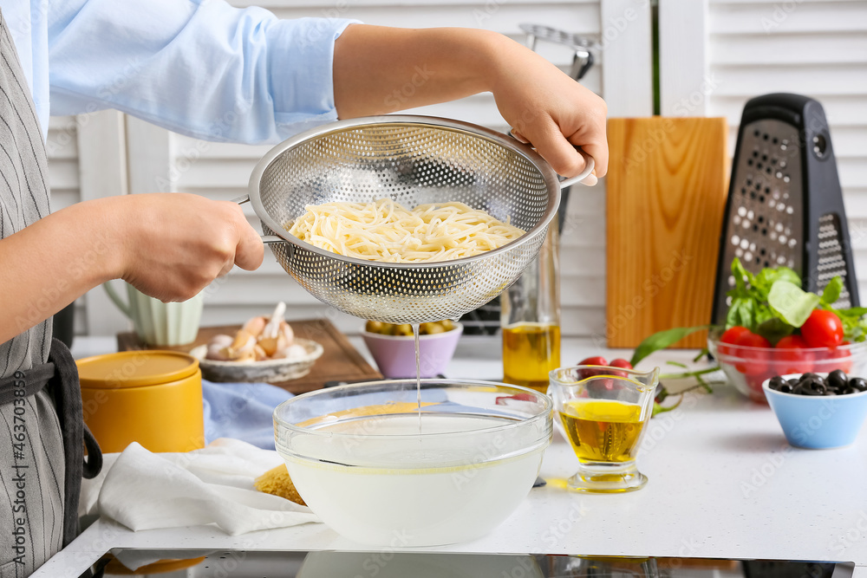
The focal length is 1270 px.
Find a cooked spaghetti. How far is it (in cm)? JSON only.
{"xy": [401, 231], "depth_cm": 94.9}
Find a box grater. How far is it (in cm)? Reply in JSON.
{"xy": [785, 199], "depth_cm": 141.9}
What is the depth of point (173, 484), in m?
0.942
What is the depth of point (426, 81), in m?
1.066
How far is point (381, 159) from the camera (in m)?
1.016
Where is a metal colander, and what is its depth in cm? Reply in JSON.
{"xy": [408, 183], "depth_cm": 102.6}
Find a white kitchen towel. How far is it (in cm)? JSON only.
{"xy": [190, 490], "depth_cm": 93.8}
